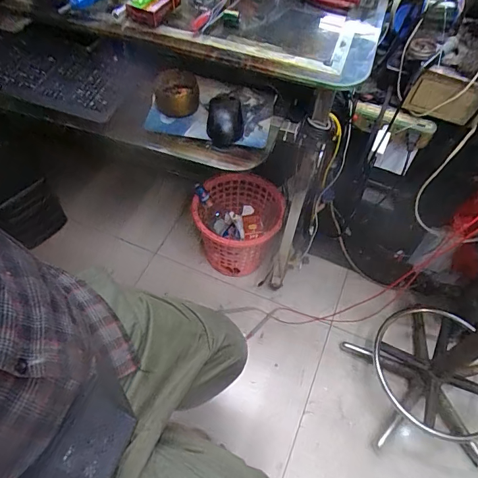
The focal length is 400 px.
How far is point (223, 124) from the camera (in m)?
0.702
